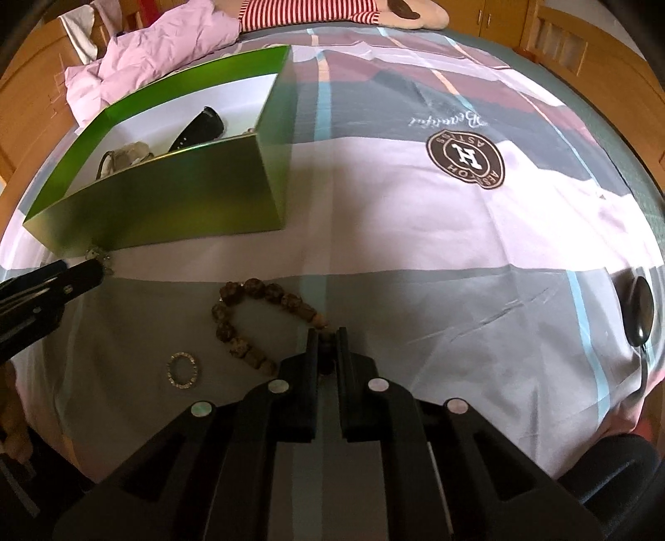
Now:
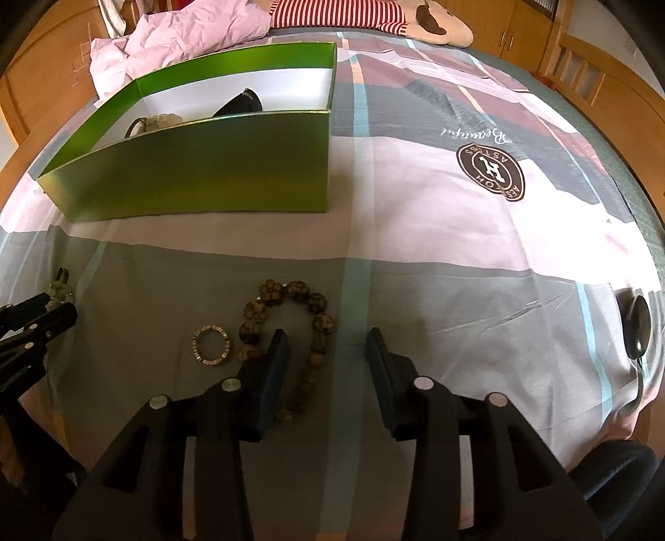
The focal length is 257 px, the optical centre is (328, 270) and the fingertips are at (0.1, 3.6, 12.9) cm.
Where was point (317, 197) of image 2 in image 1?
[269, 216]
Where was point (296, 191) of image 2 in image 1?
[247, 213]
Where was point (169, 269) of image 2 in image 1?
[145, 300]
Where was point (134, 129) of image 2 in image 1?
[105, 163]
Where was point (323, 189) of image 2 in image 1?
[274, 208]
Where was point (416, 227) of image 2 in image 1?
[376, 233]
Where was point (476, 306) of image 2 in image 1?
[444, 313]
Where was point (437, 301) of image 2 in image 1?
[398, 312]
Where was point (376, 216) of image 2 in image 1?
[333, 226]
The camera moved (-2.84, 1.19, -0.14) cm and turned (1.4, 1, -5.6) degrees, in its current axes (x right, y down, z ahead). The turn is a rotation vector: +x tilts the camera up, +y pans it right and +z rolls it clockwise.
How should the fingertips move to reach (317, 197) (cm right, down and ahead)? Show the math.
Match in image 1: (269, 216)
Lens distortion: small
Corrected for the turn = (269, 216) rotated by (-1.4, -1, 5.6) degrees = (270, 217)
Disparity in x = 270 - 317 = -47 px
Pixels from centre = 270 - 328 = -58 px
Depth = (focal length · move right - pixels from centre · move ahead) / disparity = (257 · (-2.84) - (-58) · (-0.14)) / (-47) = (-729.88 - 8.12) / (-47) = -738 / (-47) = 15.7 cm
Right of the camera = (x - centre x) · depth / focal length = (317 - 328) · 15.7 / 257 = -0.7 cm
Down from the camera = (y - centre y) · depth / focal length = (197 - 270) · 15.7 / 257 = -4.5 cm
From the fingertips = (right, down, depth) - fingertips = (-0.7, -4.5, 15.7) - (0.1, 3.6, 12.9) = (-0.8, -8.1, 2.8) cm
Is that point where the fingertips would close? no
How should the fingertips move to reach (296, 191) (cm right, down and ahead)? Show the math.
Match in image 1: (247, 213)
Lens distortion: small
Corrected for the turn = (247, 213) rotated by (-1.4, -1, 5.6) degrees = (248, 211)
Disparity in x = 248 - 296 = -48 px
Pixels from centre = 248 - 328 = -80 px
Depth = (focal length · move right - pixels from centre · move ahead) / disparity = (257 · (-2.84) - (-80) · (-0.14)) / (-48) = (-729.88 - 11.2) / (-48) = -741.08 / (-48) = 15.4 cm
Right of the camera ≈ -2.0 cm
Down from the camera ≈ -5.0 cm
From the fingertips = (right, down, depth) - fingertips = (-2.0, -5.0, 15.4) - (0.1, 3.6, 12.9) = (-2.1, -8.6, 2.5) cm
Is that point where the fingertips would close? no
